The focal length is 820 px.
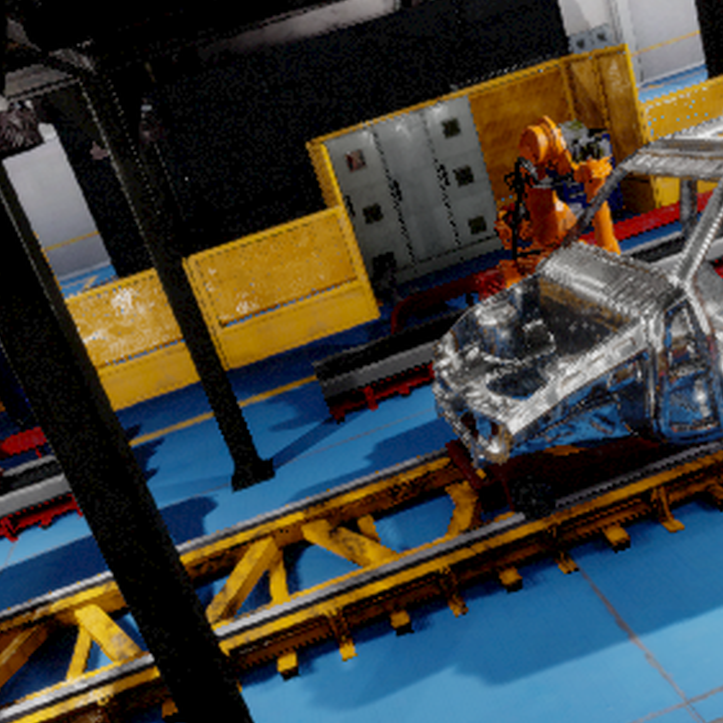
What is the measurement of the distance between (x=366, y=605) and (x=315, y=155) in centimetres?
785

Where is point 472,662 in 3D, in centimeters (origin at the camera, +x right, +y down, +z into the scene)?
(56, 151, 411)

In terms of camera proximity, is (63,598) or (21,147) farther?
(63,598)

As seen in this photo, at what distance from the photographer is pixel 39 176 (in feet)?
81.2

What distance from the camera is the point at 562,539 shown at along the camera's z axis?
4.61 meters

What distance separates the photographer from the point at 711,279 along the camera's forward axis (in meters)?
6.07

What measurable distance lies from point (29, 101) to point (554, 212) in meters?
4.29

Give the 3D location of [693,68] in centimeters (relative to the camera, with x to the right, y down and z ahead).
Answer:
(1099, -967, 2679)

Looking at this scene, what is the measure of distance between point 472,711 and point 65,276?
2423 centimetres

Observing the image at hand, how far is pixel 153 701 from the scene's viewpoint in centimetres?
452

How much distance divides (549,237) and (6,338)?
566 cm

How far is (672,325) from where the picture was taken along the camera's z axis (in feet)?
14.0

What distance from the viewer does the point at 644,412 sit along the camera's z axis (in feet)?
14.5

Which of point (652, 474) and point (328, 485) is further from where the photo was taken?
point (328, 485)

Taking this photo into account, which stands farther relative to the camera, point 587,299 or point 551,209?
point 551,209

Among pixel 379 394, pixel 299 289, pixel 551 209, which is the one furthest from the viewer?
pixel 299 289

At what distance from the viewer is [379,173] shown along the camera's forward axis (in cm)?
1136

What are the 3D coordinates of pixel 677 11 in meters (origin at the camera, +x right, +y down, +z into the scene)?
(10.29, -11.32, 26.31)

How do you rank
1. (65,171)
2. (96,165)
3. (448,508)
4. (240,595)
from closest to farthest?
1. (240,595)
2. (448,508)
3. (96,165)
4. (65,171)

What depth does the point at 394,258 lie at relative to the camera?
11714 mm

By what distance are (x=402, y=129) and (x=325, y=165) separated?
149cm

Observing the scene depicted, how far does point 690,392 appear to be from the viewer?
4.37m

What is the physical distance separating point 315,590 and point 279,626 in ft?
1.04
